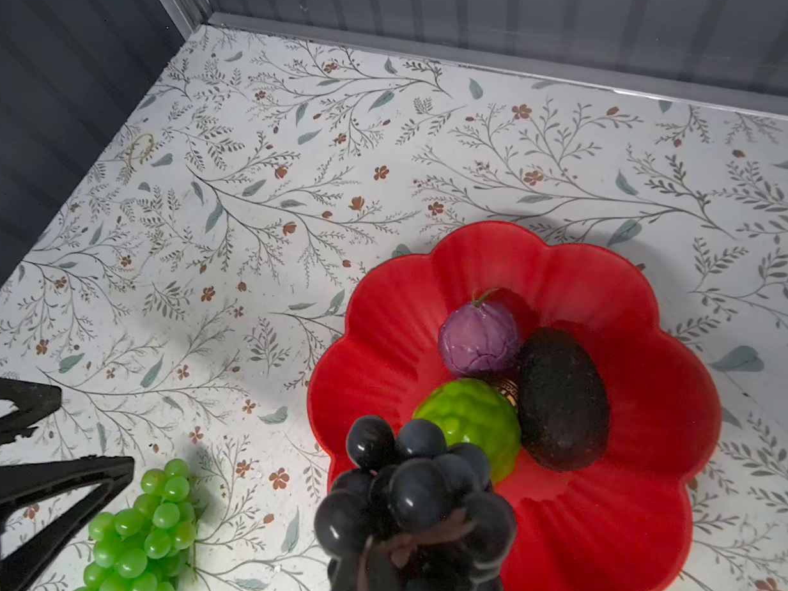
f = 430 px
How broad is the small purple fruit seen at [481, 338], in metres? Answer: 0.056 m
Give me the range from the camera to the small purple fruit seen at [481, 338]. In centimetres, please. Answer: 29.6 cm
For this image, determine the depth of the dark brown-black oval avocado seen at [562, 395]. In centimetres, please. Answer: 26.8 cm
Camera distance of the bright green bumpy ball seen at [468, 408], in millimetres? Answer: 266 mm
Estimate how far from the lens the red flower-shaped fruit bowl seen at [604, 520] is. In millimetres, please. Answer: 269 mm
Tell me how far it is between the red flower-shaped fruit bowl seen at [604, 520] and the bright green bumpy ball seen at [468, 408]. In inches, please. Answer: 4.3 in
